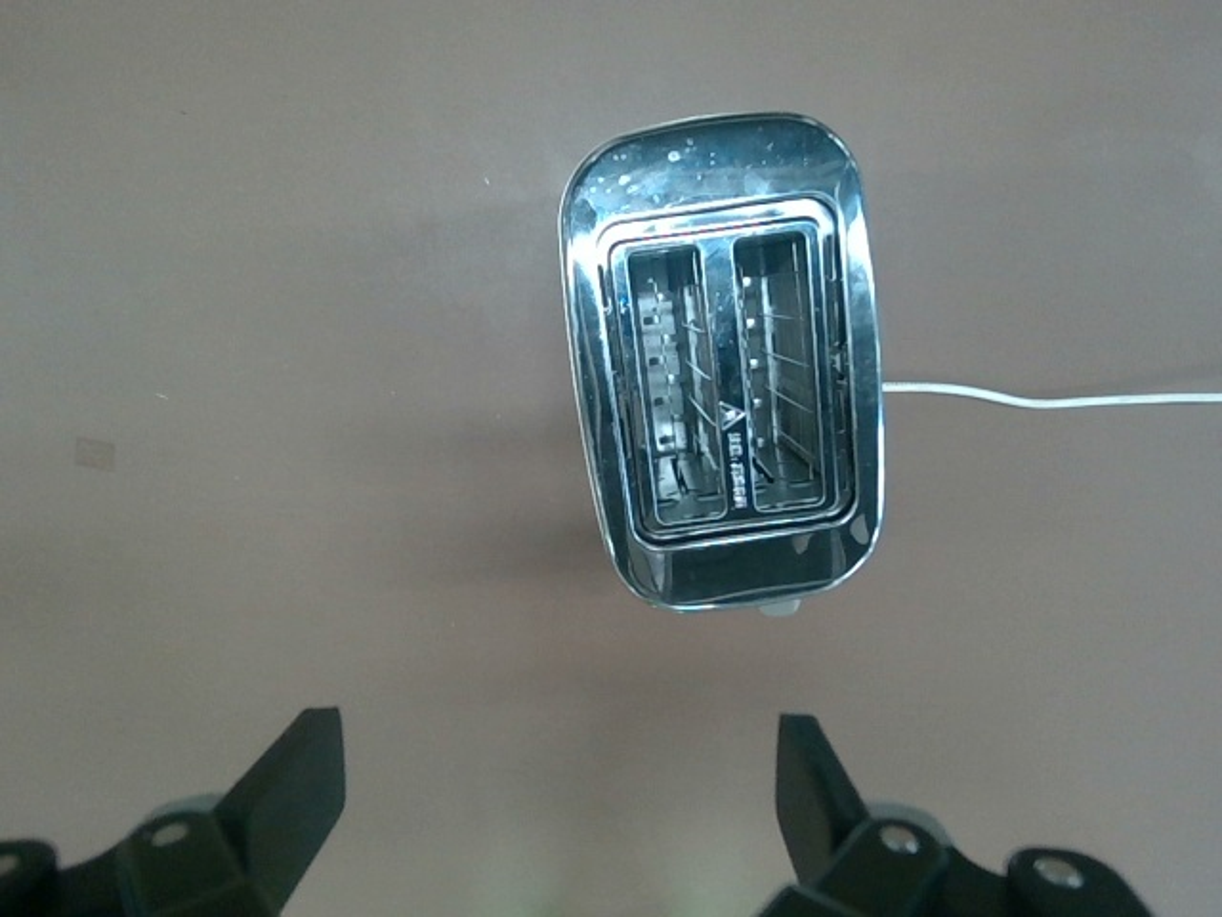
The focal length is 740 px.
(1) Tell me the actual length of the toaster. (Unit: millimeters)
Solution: 248
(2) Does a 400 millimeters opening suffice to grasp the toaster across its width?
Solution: Yep.
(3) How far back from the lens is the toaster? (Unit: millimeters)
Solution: 371
